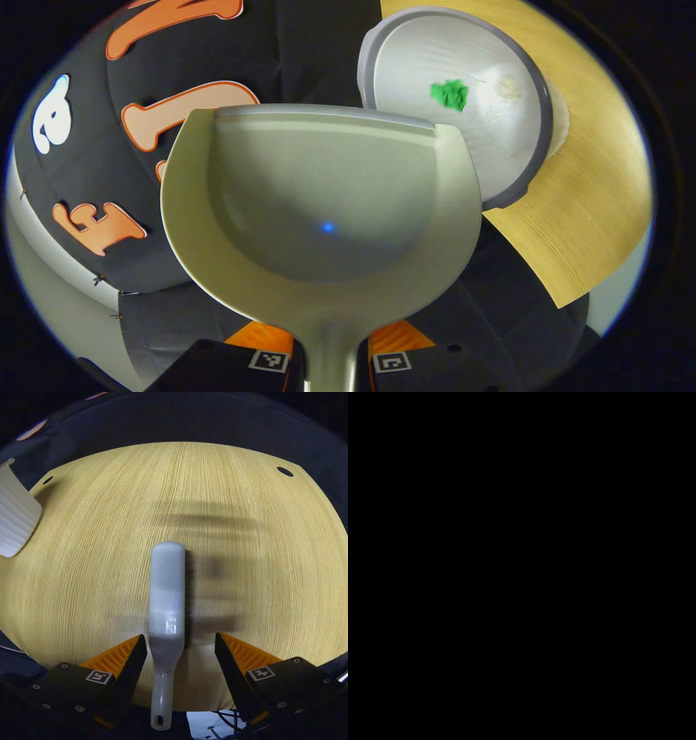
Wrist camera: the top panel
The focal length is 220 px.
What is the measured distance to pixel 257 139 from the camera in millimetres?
135

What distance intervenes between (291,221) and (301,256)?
0.090 feet

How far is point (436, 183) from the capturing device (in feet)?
0.505

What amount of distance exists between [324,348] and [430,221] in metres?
0.117

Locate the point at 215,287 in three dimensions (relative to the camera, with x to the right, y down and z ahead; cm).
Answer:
(-6.7, 5.3, 8.5)

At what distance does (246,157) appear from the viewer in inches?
5.32

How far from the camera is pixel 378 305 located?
10.4 centimetres

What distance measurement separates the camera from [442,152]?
0.505 ft

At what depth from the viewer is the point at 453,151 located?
14.9cm

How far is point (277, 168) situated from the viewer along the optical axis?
0.455 ft

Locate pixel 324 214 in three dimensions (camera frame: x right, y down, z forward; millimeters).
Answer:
(-16, 14, 144)

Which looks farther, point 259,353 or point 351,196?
point 351,196

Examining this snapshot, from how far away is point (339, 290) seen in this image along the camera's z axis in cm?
12.1

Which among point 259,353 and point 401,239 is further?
point 401,239

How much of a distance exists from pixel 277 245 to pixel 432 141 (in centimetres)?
14.2

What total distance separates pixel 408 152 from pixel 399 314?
120mm

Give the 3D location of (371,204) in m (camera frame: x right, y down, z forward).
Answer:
(0.016, 0.006, 0.147)

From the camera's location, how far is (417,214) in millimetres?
150

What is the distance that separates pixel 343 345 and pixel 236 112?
6.91 inches

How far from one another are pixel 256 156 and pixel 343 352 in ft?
0.467

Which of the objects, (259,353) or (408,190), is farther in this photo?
(408,190)
